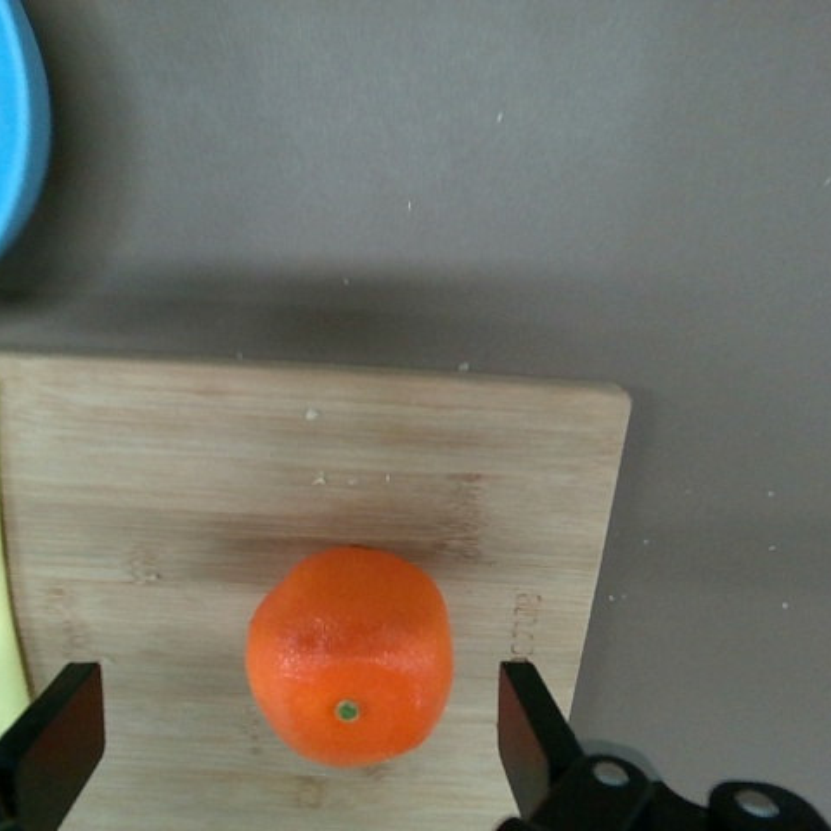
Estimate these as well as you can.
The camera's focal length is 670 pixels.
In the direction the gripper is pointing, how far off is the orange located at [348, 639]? 1.9 inches
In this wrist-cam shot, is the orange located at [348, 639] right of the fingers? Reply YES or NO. YES
